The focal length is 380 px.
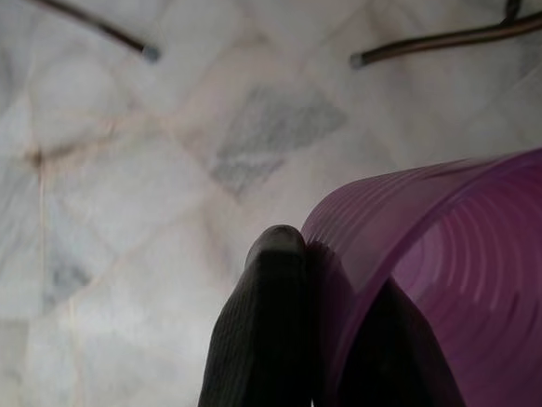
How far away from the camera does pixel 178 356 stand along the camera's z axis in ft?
2.26

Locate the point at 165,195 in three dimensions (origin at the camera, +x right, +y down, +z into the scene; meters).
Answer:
(-0.199, -0.015, 0.716)

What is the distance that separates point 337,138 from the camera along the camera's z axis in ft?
2.27

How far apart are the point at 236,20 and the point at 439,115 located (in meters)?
0.45

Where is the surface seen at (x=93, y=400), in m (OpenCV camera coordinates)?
(-0.337, 0.373, 0.712)

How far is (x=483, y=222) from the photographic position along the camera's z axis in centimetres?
11.8

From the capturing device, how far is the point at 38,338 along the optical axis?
740mm

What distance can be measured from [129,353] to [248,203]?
1.181 ft

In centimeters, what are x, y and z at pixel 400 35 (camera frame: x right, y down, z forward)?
(26.1, -33.6, 75.1)

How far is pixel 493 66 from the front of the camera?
0.77 m

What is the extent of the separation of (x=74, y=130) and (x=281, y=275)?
825 mm

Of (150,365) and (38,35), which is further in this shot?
(38,35)

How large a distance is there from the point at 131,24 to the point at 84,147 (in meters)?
0.27

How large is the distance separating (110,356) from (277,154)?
495mm

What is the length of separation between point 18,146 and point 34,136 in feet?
0.14

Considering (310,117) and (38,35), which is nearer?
(310,117)

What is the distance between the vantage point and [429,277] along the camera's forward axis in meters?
0.14

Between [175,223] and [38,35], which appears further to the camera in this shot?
[38,35]

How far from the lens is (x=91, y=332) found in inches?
28.30

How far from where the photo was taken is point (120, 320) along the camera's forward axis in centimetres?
71.0

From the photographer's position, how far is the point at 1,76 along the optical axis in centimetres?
81.4
